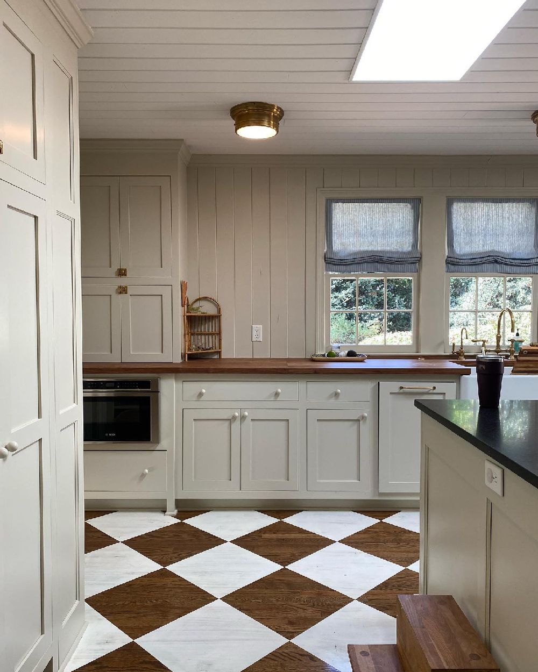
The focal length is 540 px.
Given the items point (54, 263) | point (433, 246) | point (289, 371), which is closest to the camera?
point (54, 263)

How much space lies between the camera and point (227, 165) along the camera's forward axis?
3.99 m

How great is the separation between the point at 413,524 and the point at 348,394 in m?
0.87

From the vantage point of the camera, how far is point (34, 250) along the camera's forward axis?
1.73 metres

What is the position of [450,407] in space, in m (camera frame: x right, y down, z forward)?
(0.69, 0.27, 2.06)

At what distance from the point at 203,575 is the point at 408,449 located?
1.53 meters

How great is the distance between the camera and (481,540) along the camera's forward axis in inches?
61.0

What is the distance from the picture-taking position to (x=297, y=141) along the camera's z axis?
359cm

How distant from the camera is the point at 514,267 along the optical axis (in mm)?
4035

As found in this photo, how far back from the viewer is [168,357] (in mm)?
3674

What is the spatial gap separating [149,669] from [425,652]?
1087 mm

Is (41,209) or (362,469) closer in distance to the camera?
(41,209)

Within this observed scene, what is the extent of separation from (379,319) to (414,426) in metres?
0.99

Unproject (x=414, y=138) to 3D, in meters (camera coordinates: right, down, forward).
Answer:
(0.96, -1.30, 3.55)

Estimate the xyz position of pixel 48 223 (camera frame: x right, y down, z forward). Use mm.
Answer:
(-751, -383, 1828)

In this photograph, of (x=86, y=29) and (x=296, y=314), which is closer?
(x=86, y=29)

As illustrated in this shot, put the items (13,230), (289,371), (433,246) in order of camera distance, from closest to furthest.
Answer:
(13,230) → (289,371) → (433,246)

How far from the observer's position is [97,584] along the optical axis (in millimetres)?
2537

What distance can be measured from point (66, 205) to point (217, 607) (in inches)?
70.2

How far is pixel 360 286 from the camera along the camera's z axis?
4141 mm

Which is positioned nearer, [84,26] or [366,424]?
[84,26]

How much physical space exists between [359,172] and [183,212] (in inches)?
52.8

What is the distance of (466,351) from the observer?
4074 millimetres
